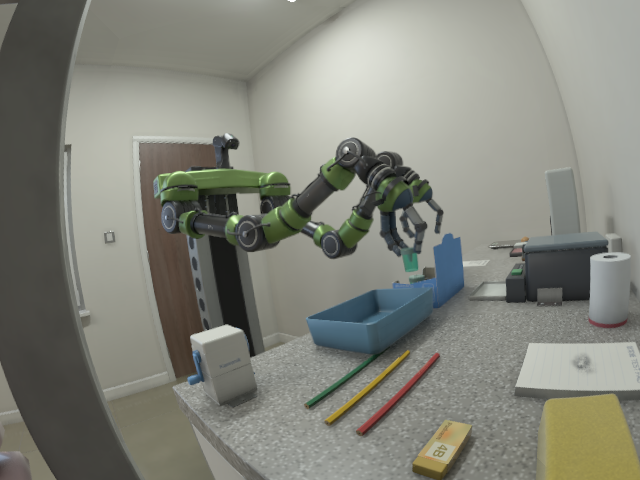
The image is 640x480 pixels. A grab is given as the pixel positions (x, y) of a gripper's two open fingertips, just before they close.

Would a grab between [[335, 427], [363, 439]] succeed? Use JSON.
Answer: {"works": false, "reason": "slips"}

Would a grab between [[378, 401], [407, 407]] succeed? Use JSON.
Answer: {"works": true}

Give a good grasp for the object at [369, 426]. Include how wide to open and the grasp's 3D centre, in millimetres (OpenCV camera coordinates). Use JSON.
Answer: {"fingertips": [[386, 389], [422, 396]], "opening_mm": 44, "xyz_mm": [91, 165, 283]}

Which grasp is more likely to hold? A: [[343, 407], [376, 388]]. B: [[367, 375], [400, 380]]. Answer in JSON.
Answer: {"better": "B", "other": "slips"}

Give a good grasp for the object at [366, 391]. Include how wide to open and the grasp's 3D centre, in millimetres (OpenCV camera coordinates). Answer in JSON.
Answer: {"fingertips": [[368, 373], [400, 383]], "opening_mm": 49, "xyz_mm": [77, 166, 325]}

